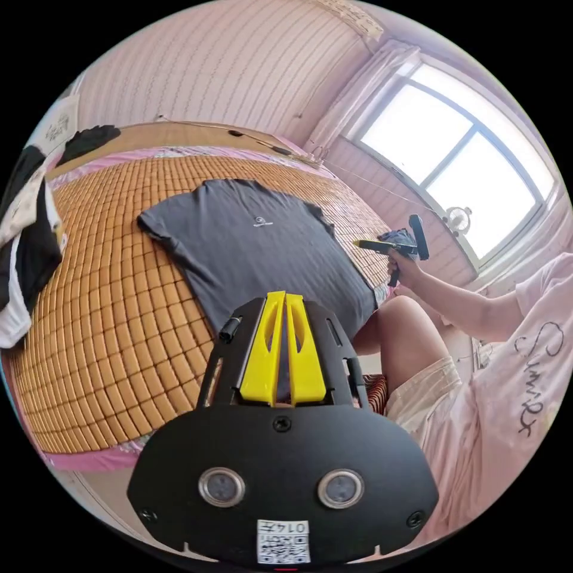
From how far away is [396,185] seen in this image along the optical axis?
1.365 meters

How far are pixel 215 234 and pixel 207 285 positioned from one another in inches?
5.57

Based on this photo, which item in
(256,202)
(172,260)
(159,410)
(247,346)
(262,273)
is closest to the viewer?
(247,346)

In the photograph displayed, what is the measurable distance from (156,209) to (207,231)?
16.2 centimetres

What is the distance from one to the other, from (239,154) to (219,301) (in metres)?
0.886

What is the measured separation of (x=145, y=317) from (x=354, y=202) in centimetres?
128.4

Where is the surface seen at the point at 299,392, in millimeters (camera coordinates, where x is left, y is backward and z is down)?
(-4, -61, 41)

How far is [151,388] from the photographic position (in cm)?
16.7

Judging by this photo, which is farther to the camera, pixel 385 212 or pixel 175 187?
pixel 385 212

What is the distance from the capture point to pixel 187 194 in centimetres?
38.2

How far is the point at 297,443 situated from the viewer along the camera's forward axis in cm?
4.0

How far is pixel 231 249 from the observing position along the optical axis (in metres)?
0.357

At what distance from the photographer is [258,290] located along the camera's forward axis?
0.334 metres

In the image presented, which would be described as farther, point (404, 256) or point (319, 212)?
point (319, 212)

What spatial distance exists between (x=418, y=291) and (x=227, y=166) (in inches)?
33.53

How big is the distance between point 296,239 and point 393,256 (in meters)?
0.287

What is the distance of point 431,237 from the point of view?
1284mm

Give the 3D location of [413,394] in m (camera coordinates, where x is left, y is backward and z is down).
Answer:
(-0.292, -0.285, 0.241)

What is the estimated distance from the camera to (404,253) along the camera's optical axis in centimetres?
40.2

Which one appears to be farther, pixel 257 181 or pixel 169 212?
pixel 257 181

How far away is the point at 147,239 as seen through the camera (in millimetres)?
270

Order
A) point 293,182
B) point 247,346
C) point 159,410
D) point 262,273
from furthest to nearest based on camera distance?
point 293,182
point 262,273
point 159,410
point 247,346

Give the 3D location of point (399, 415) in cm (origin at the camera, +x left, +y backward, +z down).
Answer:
(-25.0, -26.8, 27.8)
